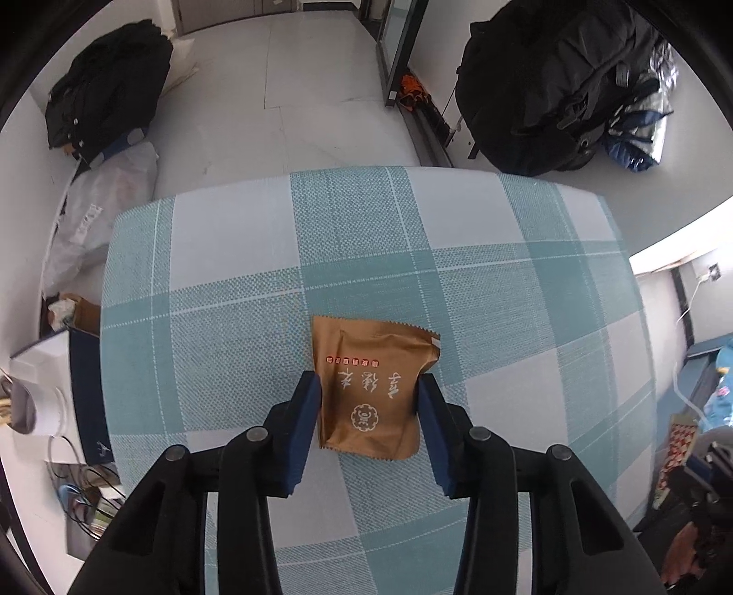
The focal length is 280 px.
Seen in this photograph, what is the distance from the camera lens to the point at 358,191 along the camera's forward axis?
15.5 cm

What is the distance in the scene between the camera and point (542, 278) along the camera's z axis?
0.540 ft

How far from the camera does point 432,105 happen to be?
708 millimetres

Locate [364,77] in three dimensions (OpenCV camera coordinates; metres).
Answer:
(-0.002, -0.911, 0.812)

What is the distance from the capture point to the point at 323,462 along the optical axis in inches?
4.75

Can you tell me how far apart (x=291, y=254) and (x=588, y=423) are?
0.232 metres

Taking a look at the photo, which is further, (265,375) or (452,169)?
(452,169)

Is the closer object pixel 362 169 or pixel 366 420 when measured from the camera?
pixel 366 420

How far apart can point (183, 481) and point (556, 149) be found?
46.2 cm

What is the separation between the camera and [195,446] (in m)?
0.111

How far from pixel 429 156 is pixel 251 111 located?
0.594 m

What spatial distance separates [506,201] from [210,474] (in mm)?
223

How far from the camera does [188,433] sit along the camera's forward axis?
0.367 ft

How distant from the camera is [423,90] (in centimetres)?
71.5

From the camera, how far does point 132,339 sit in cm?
11.6

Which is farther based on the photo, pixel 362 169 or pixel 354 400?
pixel 362 169

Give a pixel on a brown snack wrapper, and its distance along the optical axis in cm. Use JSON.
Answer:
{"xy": [374, 394], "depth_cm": 11.7}

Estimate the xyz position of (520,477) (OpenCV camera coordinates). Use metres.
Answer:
(0.045, 0.048, 0.063)
